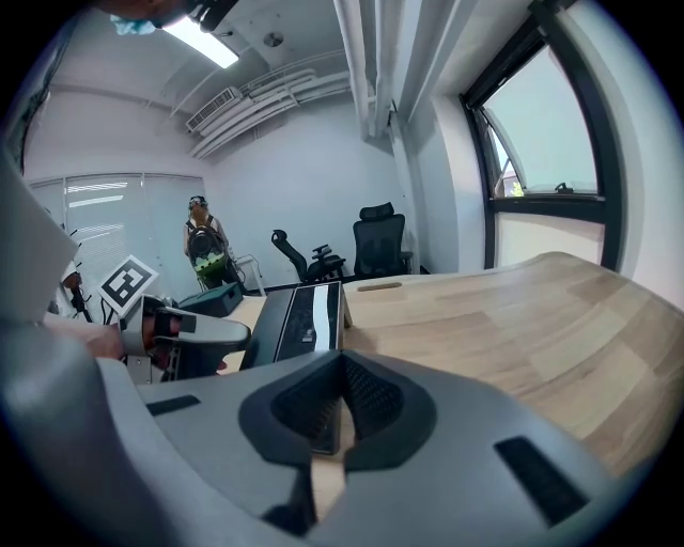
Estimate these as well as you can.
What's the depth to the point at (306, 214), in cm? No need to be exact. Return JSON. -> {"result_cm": 213}
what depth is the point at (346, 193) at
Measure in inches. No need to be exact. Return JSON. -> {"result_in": 78}
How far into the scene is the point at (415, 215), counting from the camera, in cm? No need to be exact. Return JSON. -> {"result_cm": 153}
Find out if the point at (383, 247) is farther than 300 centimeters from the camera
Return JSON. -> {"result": false}
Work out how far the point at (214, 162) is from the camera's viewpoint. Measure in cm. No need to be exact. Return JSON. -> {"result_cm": 205}
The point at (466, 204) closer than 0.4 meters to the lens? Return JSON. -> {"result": false}
